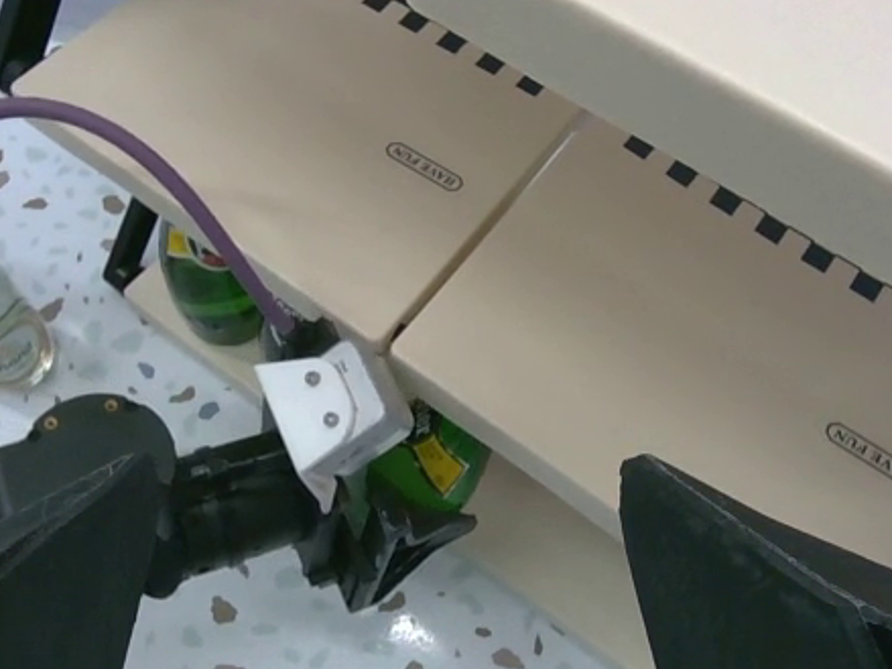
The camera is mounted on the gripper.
**Question:** Side offset from my fingertips to the green bottle @ (212, 301) (cm)? Positive means left.
**Answer:** 11.4

**Question:** What forward distance along the gripper's pointing direction separates the fingertips from the yellow label @ (443, 468) (cm)?
**Answer:** 14.4

**Question:** lateral delta fingertips to the yellow label @ (443, 468)
Use cm. Positive means left.
**Answer:** -2.7

**Question:** For alignment with the black frame leg @ (33, 17), would you move the gripper left or right?
**Answer:** left

**Question:** Would a 13 centimetres advance of the TCP along its approach vector fall short of the green bottle @ (212, 301)?
**Answer:** Yep.

**Question:** How far should the end effector advance along its axis to be level with the black frame leg @ (33, 17) (cm)?
**Answer:** 30.8

